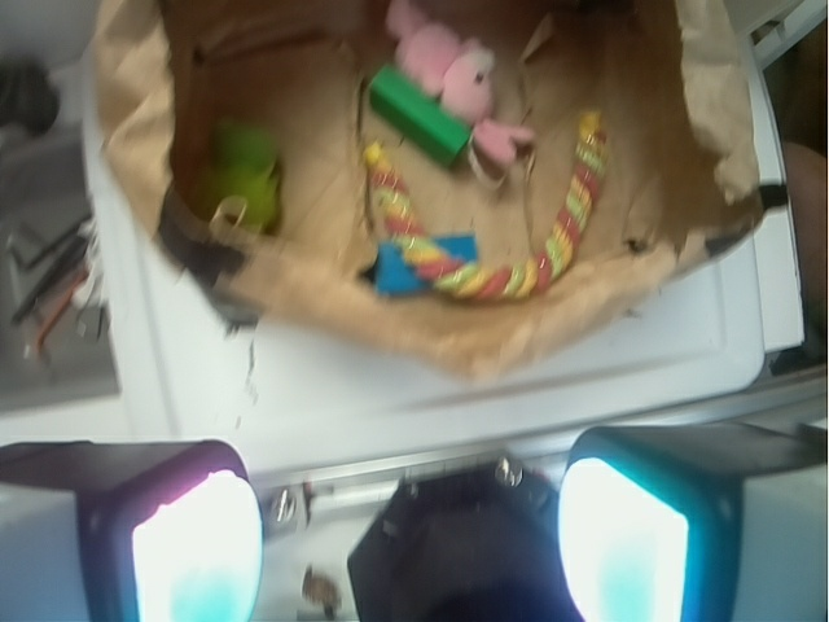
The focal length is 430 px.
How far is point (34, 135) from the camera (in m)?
0.273
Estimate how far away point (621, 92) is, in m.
0.277
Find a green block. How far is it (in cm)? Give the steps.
Position in the image: (395, 97)
Edge pixels: (373, 81), (461, 151)
Span in pixels = √((461 - 373)² + (151 - 81)²) = 112 px
True span ≈ 6.9 cm
Depth = focal length × true span / span in pixels = 430 × 6.9 / 112 = 26.5 cm
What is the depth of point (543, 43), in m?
0.284
